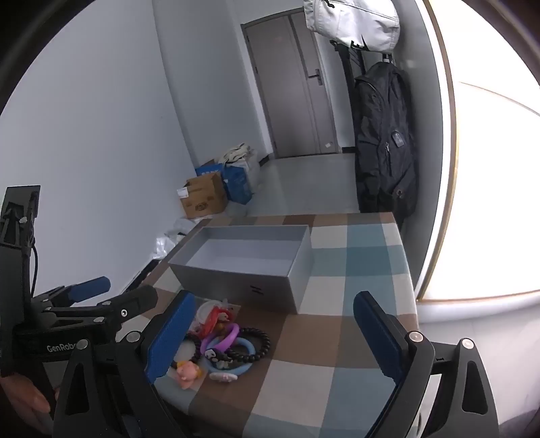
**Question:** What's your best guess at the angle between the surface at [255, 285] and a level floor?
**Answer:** 89 degrees

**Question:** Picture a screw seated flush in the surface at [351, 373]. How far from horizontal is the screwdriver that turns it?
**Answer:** 90 degrees

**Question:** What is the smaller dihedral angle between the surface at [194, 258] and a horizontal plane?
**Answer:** 87 degrees

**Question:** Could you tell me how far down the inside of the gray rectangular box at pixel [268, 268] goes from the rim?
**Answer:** 2 inches

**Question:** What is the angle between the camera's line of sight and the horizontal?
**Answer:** 28 degrees

